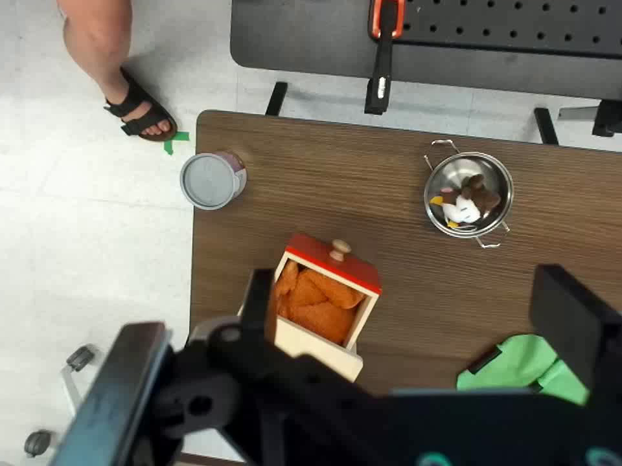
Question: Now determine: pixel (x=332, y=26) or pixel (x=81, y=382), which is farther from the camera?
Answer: Pixel (x=81, y=382), I'd say.

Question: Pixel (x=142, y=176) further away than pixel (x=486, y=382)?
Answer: Yes

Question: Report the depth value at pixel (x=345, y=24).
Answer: The camera is 54.4 cm from pixel (x=345, y=24).

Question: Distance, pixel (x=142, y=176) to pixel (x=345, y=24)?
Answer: I get 97.8 cm.

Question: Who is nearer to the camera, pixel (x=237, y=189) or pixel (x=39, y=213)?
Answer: Pixel (x=237, y=189) is closer.

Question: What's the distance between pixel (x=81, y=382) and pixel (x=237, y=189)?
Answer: I'd say 130.2 cm.

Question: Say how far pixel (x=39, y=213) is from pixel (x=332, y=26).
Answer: The distance is about 123.7 cm.

